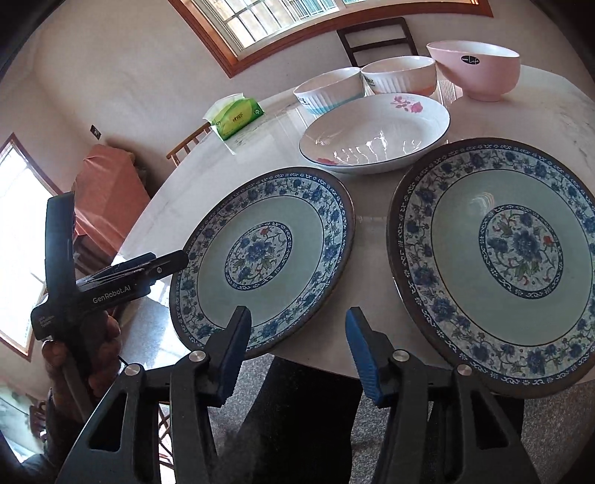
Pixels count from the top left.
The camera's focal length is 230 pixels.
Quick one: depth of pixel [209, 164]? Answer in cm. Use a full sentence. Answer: From where the picture was taken, pixel [209, 164] is about 46.2 cm away.
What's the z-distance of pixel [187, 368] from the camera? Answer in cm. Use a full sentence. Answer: The z-distance from the camera to pixel [187, 368] is 6.4 cm.
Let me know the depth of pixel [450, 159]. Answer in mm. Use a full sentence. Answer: Pixel [450, 159] is at a depth of 145 mm.
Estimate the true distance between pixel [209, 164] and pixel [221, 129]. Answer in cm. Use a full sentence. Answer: The 3D distance between pixel [209, 164] and pixel [221, 129] comes to 12.4 cm.
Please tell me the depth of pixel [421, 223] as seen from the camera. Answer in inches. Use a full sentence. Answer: Pixel [421, 223] lies at roughly 5.4 in from the camera.
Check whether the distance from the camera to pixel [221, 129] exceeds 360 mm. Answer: Yes.
